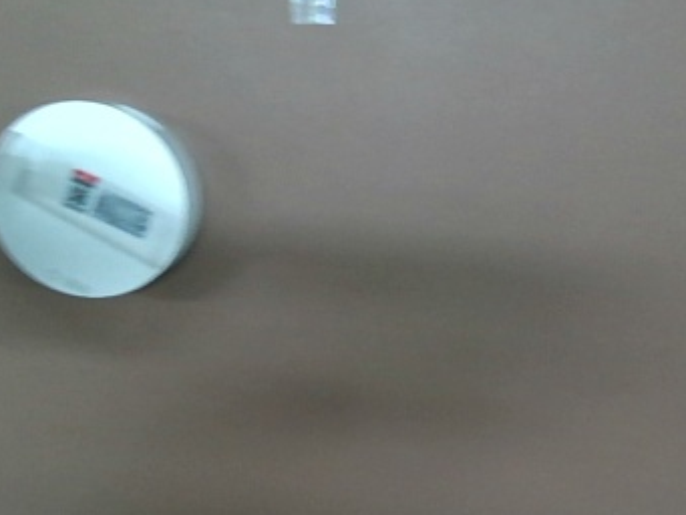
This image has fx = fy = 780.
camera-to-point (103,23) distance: 49.4 cm.
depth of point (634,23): 47.6 cm.
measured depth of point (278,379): 53.0 cm.
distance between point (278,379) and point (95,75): 22.4 cm.
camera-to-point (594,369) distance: 51.7 cm.
